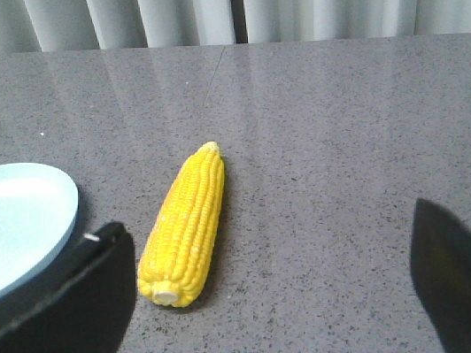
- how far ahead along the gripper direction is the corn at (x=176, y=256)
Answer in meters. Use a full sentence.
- The forward distance from the fingertips along the approach axis to the corn at (x=176, y=256) is 0.162 m.
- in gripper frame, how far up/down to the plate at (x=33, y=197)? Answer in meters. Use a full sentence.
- The TCP, moving up or down in the gripper's frame to center on the plate at (x=33, y=197), needs to go 0.146 m down.
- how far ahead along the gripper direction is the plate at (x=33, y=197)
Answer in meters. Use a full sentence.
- The forward distance from the fingertips along the approach axis to the plate at (x=33, y=197) is 0.288 m.
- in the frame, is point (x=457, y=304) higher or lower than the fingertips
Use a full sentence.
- In the frame, point (x=457, y=304) appears lower than the fingertips.
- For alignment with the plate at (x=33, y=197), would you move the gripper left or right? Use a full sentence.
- Relative to the gripper, the plate at (x=33, y=197) is on the left.
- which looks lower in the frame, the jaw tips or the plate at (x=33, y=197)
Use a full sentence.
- In the frame, the jaw tips appear lower than the plate at (x=33, y=197).
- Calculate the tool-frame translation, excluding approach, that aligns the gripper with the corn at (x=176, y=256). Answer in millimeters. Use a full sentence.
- To center the corn at (x=176, y=256) on the tool axis, the gripper moves 69 mm left and 122 mm down.
